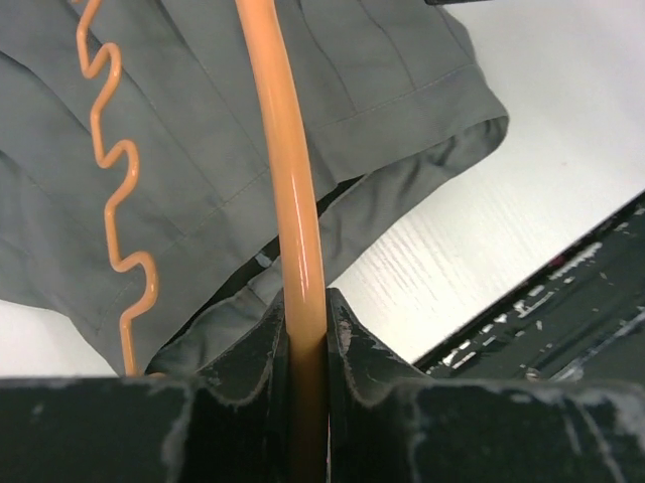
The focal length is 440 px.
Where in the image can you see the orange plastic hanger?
(280,141)

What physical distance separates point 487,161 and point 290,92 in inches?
10.12

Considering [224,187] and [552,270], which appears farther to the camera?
[552,270]

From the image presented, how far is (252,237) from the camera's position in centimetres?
29.4

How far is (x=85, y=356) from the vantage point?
295 mm

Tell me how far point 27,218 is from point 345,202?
20.0cm

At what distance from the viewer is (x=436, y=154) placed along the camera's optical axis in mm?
310

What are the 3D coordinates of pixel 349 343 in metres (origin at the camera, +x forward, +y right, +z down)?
(0.095, 0.006, 0.022)

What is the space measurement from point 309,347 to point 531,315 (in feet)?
0.888

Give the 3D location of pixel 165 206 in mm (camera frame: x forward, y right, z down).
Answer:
(277, -100, -22)

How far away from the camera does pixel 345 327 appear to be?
10.5cm

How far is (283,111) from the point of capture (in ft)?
0.345

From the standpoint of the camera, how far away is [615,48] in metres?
0.341

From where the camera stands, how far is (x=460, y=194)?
0.324 m

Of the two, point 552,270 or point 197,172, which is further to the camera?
point 552,270

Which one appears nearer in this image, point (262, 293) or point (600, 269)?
point (262, 293)

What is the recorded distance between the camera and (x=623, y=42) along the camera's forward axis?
341mm

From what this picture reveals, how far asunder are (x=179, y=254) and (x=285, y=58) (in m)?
0.179
